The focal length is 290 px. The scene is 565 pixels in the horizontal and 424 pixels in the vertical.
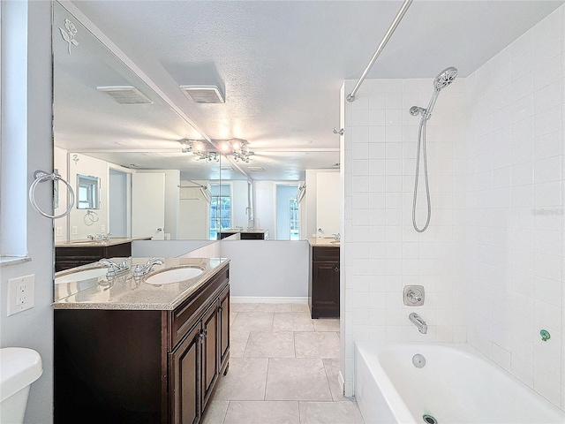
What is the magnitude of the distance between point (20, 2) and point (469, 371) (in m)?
2.95

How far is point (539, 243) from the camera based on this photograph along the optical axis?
1.49 metres

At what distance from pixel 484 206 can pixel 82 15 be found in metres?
2.53

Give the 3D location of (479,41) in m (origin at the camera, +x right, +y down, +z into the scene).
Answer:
(1.13, -0.97, 1.66)

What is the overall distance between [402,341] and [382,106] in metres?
1.70

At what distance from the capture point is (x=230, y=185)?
4.13 meters

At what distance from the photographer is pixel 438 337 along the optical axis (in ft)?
6.89

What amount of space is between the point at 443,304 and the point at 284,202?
2706mm

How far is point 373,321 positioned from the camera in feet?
6.88

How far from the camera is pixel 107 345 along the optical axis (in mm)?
1326

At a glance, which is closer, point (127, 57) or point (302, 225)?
point (127, 57)

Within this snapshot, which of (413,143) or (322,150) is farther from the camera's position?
(322,150)

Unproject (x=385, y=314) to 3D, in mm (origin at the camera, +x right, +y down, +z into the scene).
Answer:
(741, 735, 2092)

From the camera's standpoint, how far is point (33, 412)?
46.7 inches

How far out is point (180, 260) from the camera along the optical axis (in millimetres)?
2406

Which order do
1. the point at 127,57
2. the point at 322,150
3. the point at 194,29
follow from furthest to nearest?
the point at 322,150 → the point at 127,57 → the point at 194,29

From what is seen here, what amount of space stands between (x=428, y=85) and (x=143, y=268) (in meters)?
2.33

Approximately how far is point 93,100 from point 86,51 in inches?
13.4

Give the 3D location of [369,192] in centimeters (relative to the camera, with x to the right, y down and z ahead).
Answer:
(63, -14, 209)

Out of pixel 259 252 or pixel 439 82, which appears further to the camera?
pixel 259 252

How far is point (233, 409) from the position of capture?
1947mm

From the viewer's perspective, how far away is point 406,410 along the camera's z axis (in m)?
1.34

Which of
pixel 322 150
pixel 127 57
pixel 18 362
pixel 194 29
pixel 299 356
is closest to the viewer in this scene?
pixel 18 362
